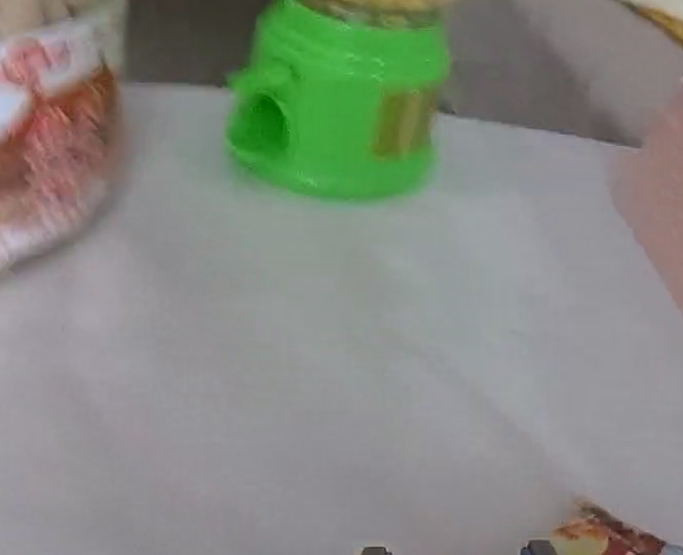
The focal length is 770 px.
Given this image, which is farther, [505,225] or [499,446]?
[505,225]

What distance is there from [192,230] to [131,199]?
27 mm

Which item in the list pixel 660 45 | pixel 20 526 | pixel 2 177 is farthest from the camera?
pixel 660 45

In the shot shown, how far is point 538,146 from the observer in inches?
13.52

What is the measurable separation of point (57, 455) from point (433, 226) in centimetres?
15.6

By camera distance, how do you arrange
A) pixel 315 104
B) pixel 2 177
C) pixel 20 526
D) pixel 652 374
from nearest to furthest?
pixel 20 526 < pixel 2 177 < pixel 652 374 < pixel 315 104

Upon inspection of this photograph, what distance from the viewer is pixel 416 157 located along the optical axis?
0.934 ft

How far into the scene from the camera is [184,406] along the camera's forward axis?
195 millimetres

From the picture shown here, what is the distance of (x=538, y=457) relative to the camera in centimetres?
20.1

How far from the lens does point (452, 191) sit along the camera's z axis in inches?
11.73

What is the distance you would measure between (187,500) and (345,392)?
5.6 centimetres

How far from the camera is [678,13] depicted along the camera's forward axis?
0.767 m

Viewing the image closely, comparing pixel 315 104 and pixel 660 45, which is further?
pixel 660 45

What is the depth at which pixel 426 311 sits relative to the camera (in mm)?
241

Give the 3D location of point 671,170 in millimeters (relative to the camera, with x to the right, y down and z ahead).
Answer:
(132, -47, 291)

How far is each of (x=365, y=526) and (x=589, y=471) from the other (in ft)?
0.224

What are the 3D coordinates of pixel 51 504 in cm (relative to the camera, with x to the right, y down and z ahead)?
(-7.0, 5.1, 16.6)

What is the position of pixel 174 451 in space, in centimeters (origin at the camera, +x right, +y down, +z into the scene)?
(-4.2, 4.2, 18.4)

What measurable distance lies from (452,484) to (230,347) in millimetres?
72

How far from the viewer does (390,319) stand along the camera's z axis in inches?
9.26

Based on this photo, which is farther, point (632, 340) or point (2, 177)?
point (632, 340)

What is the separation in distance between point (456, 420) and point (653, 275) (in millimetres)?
122

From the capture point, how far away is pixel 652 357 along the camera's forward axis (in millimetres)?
242
